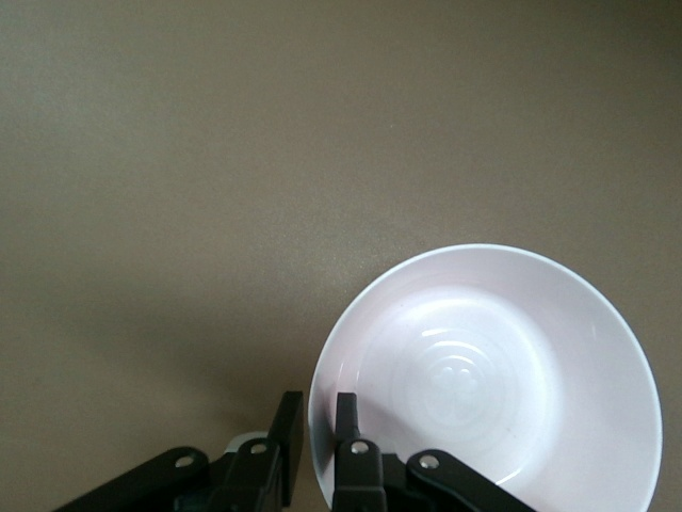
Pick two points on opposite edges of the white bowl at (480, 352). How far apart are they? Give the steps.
Physical size: about 12.1 cm
Opposite edges: (316, 370), (653, 383)
Apparent size = sqrt((653 - 316)^2 + (383 - 370)^2) = 337 px
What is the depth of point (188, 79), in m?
0.207
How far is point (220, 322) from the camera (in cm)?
19.3
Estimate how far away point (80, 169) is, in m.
0.202
